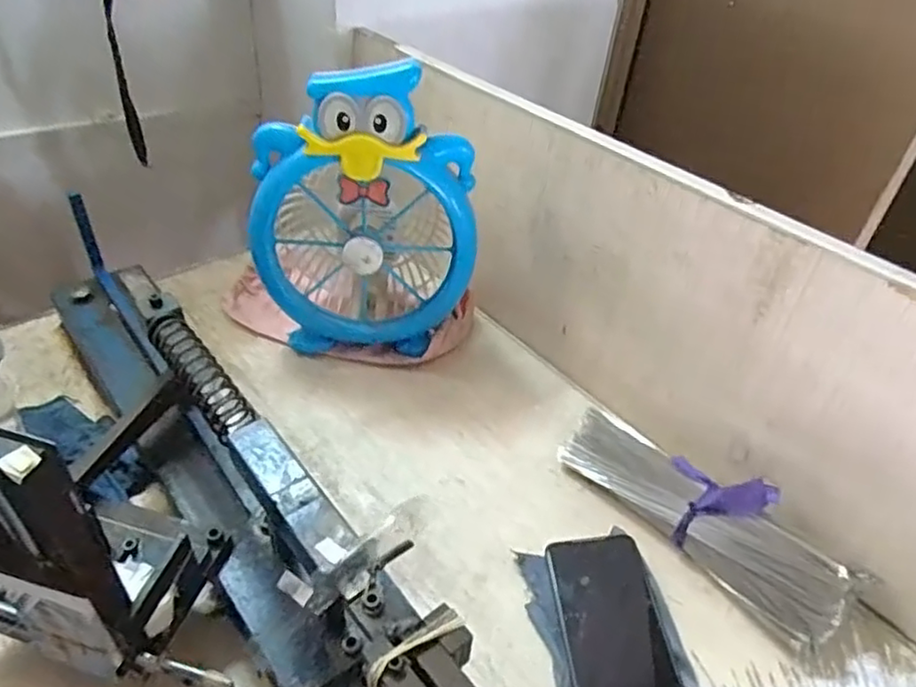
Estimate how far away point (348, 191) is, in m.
0.631
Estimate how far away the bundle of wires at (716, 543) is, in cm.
58.1
